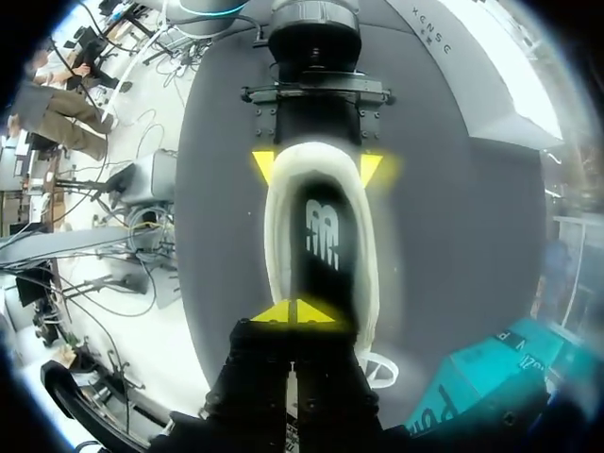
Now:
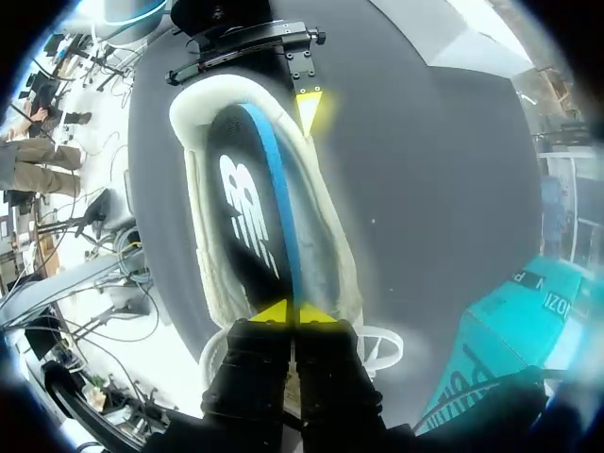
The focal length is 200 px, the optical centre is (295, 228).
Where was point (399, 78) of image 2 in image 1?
[444, 147]
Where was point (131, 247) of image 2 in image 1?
[144, 226]
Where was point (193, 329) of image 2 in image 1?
[205, 326]
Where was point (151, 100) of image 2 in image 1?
[212, 102]
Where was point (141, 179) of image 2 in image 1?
[188, 179]
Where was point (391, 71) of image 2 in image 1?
[438, 138]
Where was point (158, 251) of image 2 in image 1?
[192, 251]
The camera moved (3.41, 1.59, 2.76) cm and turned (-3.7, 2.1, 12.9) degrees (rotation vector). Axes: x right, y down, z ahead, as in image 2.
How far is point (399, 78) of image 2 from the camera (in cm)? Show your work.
Match in image 1: (444, 147)
Lens distortion: too large to triangulate
Estimated depth: about 15.1 cm
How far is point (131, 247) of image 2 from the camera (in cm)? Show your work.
Match in image 1: (144, 226)
Lens distortion: too large to triangulate
Estimated depth: about 73.1 cm
